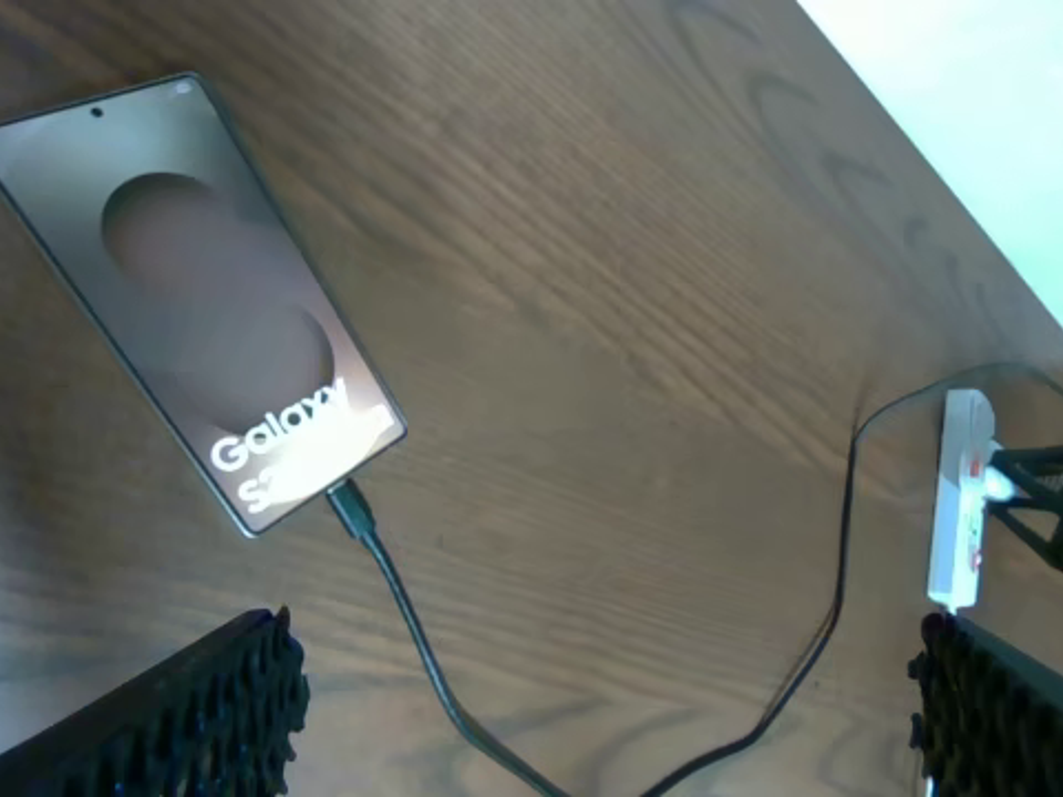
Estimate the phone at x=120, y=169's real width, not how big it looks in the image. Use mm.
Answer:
78 mm
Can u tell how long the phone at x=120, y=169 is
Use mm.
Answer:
163 mm
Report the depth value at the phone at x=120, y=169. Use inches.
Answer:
10.1 in
